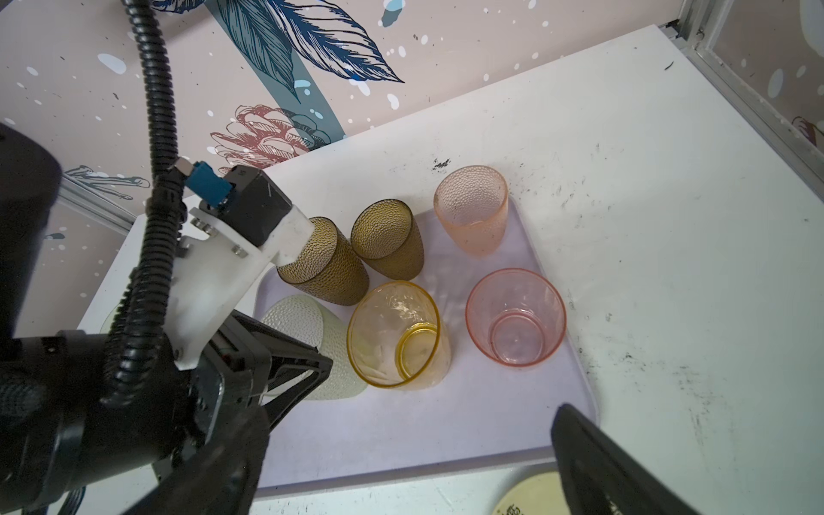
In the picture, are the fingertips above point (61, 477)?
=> yes
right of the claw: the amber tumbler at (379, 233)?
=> no
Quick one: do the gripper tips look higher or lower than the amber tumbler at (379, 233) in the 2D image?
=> lower
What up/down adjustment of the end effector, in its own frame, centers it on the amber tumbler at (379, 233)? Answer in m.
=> down by 0.05 meters
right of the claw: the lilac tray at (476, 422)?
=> yes
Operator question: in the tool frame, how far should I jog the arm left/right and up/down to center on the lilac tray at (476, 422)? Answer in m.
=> right by 0.06 meters, then down by 0.16 meters
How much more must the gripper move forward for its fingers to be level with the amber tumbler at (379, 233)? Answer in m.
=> about 0.27 meters
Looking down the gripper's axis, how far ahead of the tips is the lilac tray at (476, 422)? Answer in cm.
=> about 11 centimeters
